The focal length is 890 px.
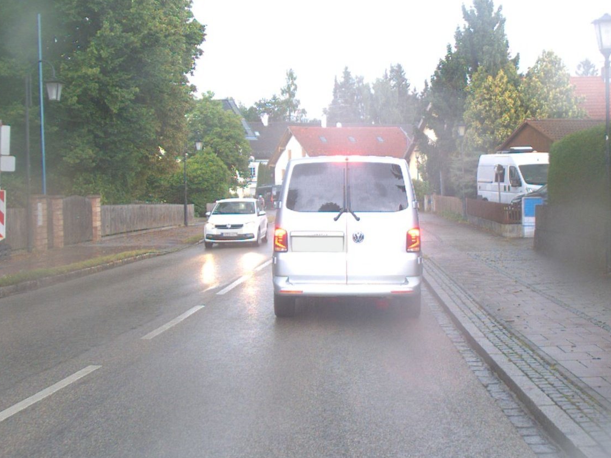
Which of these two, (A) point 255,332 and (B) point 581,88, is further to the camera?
(B) point 581,88

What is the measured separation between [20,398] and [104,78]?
22464mm

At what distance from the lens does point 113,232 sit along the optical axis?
103 ft

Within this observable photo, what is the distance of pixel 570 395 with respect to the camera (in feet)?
20.6

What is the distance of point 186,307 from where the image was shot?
40.7ft

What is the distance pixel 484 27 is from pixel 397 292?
3773 cm

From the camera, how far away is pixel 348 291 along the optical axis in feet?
33.7

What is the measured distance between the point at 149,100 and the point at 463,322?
25286 millimetres

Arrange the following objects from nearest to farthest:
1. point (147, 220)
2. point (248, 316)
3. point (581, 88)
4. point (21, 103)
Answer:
point (248, 316)
point (21, 103)
point (147, 220)
point (581, 88)

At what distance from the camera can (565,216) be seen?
18817 mm

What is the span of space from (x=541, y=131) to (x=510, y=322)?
1080 inches

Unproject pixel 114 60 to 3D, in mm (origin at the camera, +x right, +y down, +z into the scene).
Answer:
(-6195, -5212, 28805)

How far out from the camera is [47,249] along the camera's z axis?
79.1ft

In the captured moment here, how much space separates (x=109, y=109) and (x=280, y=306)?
69.3 ft

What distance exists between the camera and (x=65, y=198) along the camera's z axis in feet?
84.7

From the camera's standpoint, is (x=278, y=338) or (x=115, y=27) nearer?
(x=278, y=338)

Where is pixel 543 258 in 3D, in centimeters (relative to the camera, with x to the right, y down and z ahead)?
(493, 58, 1823)

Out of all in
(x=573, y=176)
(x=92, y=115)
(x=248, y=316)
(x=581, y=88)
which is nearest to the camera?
(x=248, y=316)

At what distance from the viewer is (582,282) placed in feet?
44.3

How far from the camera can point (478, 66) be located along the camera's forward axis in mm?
48020

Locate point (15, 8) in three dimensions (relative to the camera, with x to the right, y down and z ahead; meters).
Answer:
(-8.65, -6.27, 26.53)

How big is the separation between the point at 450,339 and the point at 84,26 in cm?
2266
